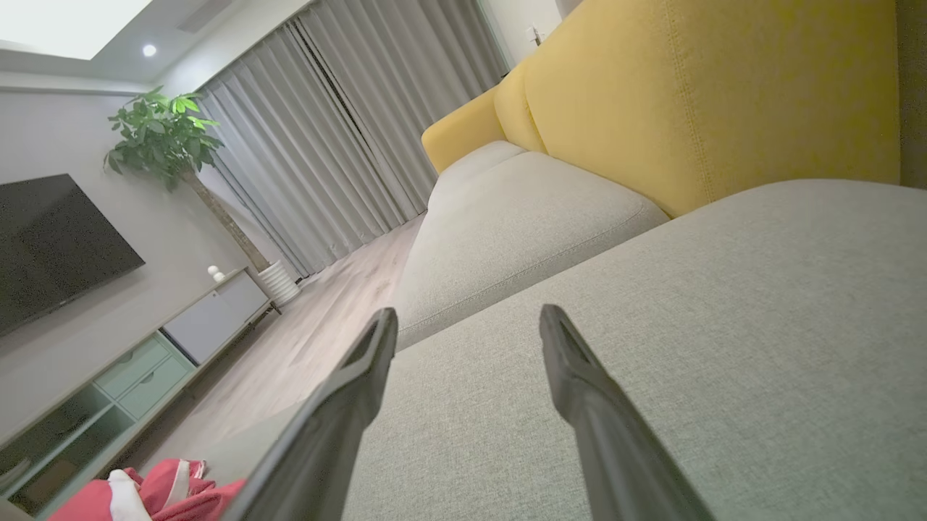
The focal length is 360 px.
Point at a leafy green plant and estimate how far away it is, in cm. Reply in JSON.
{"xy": [158, 131], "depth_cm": 247.6}
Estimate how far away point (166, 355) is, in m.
2.001
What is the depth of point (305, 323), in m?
2.356
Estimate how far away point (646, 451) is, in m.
0.063
